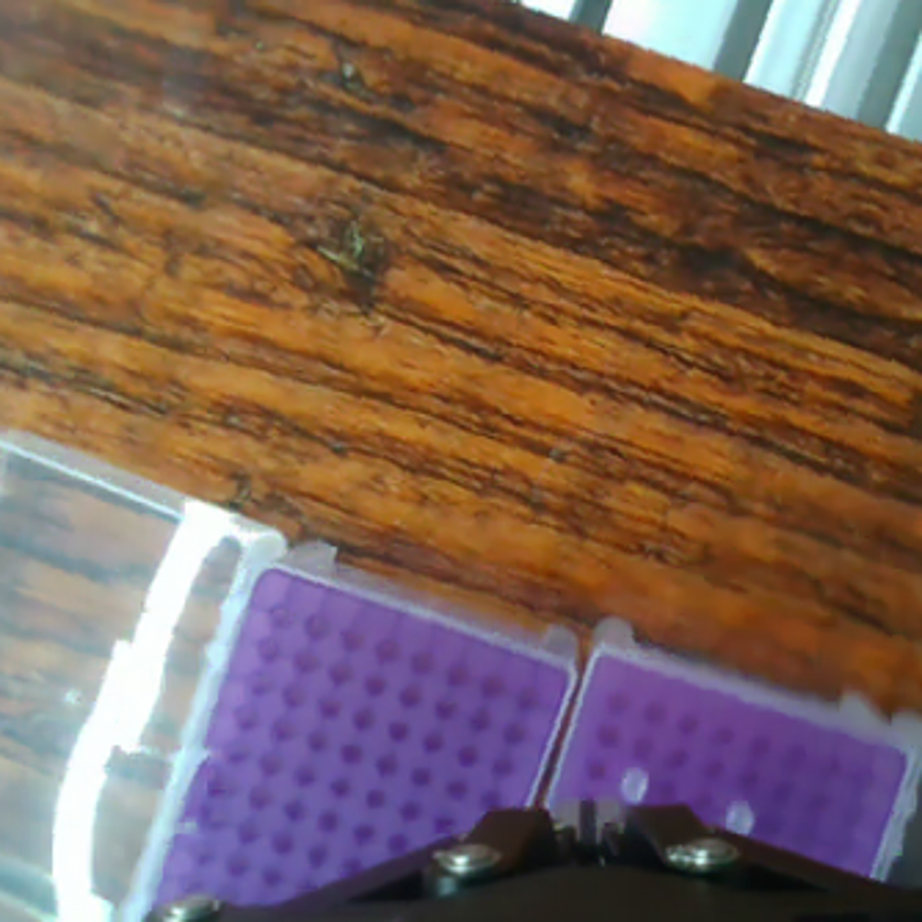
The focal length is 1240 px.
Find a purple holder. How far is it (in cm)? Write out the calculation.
Pixel: (688, 735)
Edge pixels: (572, 720), (898, 795)
Size in the image = √((898 − 572)² + (795 − 720)²) = 335 px
Actual size ≈ 8.5 cm
Depth = focal length × actual size / size in the image = 1240 × 8.5 / 335 = 31.5 cm
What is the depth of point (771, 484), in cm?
35.9
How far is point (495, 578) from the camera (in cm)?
36.4
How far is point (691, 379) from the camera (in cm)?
35.8
